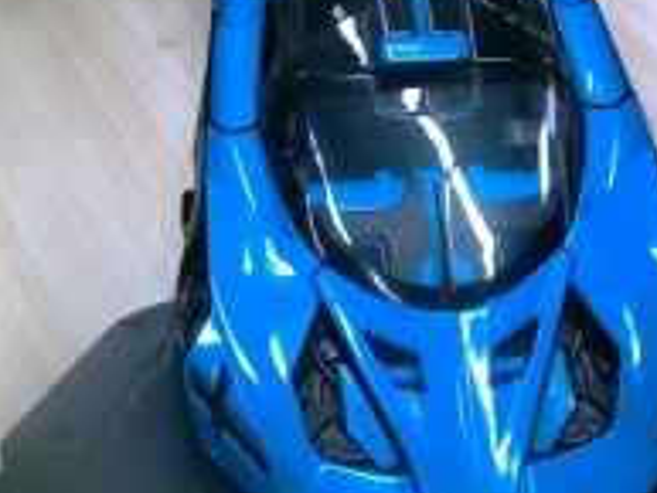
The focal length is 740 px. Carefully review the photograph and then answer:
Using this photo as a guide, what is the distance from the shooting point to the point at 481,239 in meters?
0.092

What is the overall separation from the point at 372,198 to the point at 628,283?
0.034m

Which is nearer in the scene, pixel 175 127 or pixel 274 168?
pixel 274 168

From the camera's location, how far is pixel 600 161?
0.098 metres

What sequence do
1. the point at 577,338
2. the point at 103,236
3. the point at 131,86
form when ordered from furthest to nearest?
the point at 131,86 → the point at 103,236 → the point at 577,338

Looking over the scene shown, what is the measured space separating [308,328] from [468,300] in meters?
0.020

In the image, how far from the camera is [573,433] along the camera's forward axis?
8.2cm

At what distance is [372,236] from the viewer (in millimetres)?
94

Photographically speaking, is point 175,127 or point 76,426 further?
point 175,127

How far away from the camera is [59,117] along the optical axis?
5.71 inches

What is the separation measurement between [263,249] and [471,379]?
0.030 meters

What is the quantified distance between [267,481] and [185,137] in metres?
0.075

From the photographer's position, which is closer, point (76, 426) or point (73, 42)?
point (76, 426)

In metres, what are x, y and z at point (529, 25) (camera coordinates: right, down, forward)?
(0.028, -0.031, 0.103)

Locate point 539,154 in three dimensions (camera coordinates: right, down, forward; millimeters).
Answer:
(28, -12, 96)

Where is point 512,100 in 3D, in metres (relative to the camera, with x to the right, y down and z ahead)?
(0.024, -0.019, 0.098)

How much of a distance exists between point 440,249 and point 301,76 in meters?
0.031

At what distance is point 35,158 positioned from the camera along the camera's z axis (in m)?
0.139

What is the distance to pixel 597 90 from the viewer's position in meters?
0.107

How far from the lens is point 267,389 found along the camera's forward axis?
8.5 centimetres

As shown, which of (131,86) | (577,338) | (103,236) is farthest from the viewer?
(131,86)

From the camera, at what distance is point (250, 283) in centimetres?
8.6

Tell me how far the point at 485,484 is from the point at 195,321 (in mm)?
36
